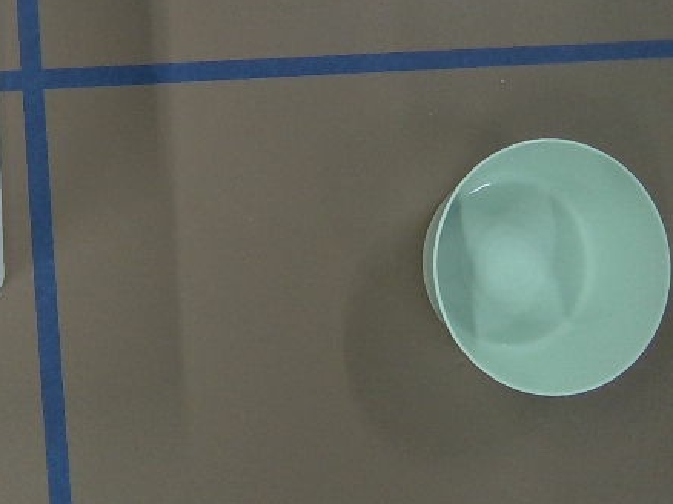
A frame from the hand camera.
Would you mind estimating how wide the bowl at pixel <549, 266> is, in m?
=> around 0.117 m
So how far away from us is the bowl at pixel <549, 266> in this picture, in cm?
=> around 37.6 cm
